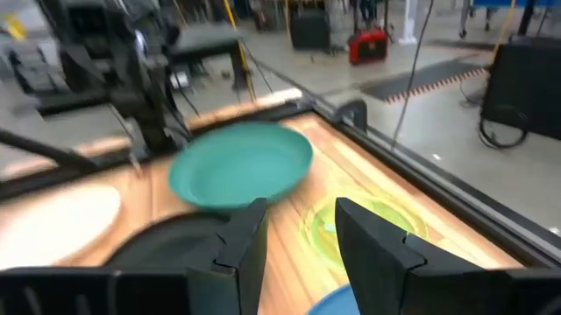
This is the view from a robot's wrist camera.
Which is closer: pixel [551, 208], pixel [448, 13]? Pixel [551, 208].
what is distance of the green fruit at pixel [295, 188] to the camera No green fruit in this image.
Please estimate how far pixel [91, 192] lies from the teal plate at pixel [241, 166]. 0.28 m.
